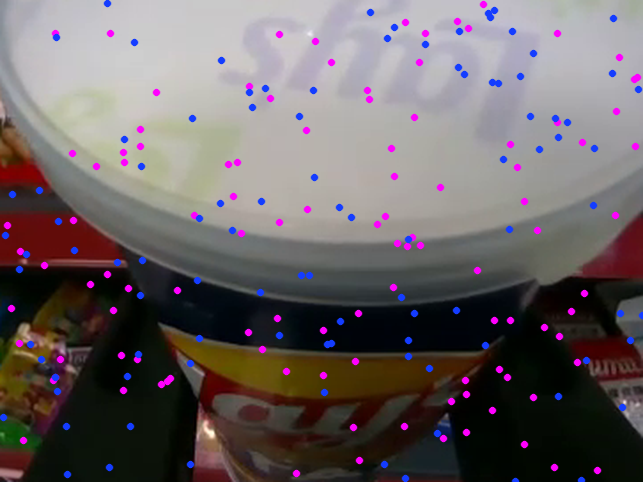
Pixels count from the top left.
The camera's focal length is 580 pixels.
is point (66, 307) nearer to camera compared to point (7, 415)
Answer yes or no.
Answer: no
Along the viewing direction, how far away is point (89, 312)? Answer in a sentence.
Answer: The distance between the camera and point (89, 312) comes out to 82.7 cm.
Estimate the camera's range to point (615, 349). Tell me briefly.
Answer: The depth of point (615, 349) is 73.6 cm.
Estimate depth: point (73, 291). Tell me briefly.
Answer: Point (73, 291) has a depth from the camera of 84.7 cm.
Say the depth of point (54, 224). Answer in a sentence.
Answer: In this image, the depth of point (54, 224) is roughly 38.9 cm.
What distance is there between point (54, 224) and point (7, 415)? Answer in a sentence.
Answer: A straight line from point (54, 224) to point (7, 415) would be 46.7 cm long.
